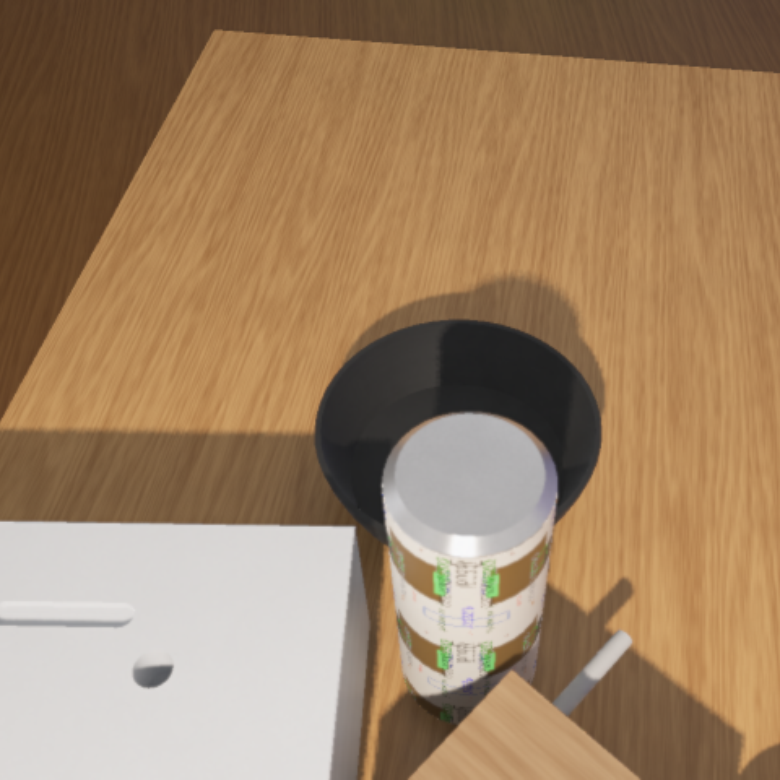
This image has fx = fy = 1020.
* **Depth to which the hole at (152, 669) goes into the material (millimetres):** 17
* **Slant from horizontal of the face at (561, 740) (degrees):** 0
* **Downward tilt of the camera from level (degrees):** 50
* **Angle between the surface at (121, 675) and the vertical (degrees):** 90
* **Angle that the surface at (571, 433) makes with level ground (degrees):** 70
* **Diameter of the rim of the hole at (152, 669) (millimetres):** 13
